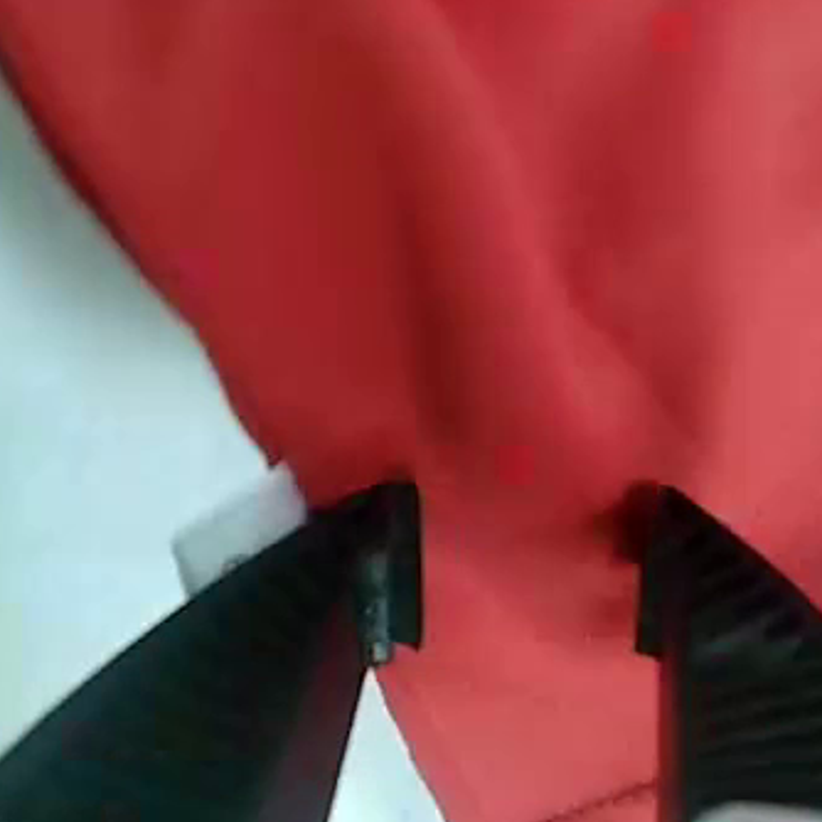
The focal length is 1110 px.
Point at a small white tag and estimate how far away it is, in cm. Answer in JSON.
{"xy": [262, 515], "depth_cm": 14.3}
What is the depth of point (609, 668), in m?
0.150
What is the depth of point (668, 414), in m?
0.144
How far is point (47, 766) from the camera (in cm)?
8.5
